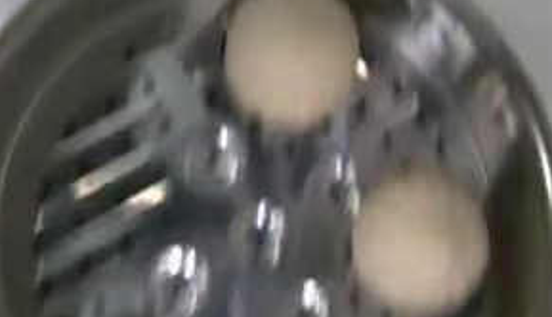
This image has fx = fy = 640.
How far are the surface at [340, 201] and the surface at [132, 310] from each other?
a: 13.0 centimetres b: 6.2 centimetres c: 8.9 centimetres
=> a: 13.0 centimetres
Estimate the camera's range to the surface at [149, 138].
a: 24.6 centimetres b: 35.1 centimetres
=> b: 35.1 centimetres
what is distance of the surface at [405, 109] to the camera
a: 22.0 centimetres b: 37.2 centimetres c: 63.0 centimetres d: 13.0 centimetres
=> b: 37.2 centimetres
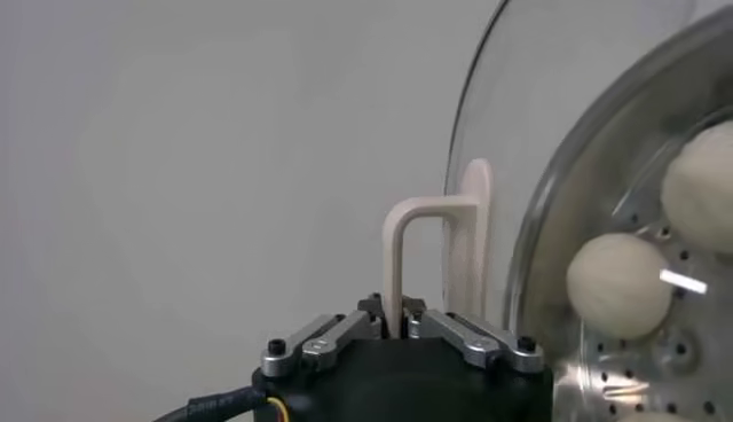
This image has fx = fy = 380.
How far are the surface at [187, 79] and the surface at [370, 80] from each other?
a: 32.3 centimetres b: 22.5 centimetres c: 15.7 centimetres d: 10.9 centimetres
=> b: 22.5 centimetres
Estimate the camera's range to the surface at [55, 100].
a: 46.4 centimetres b: 27.1 centimetres
=> a: 46.4 centimetres
what is distance of the surface at [682, 106] to the camera
a: 195.5 centimetres b: 48.8 centimetres c: 24.4 centimetres d: 97.7 centimetres
=> c: 24.4 centimetres
